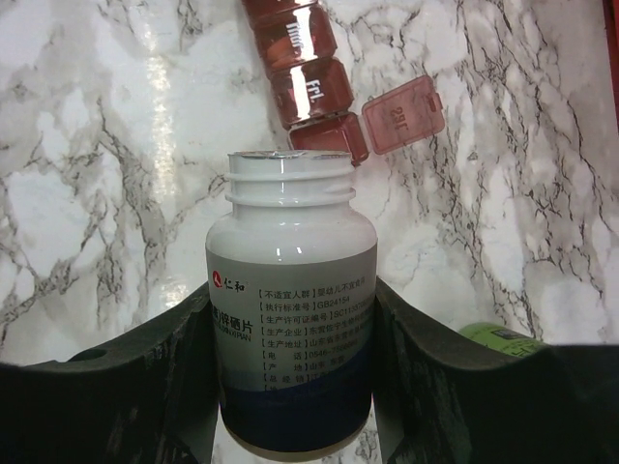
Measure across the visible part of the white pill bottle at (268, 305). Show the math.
Actual size ≈ 4.6 cm
Opposite edges: (212, 305), (373, 305)
Size in the image = 373 - 212 = 161 px
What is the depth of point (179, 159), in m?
0.212
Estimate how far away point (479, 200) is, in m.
0.227
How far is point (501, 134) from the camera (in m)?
0.229
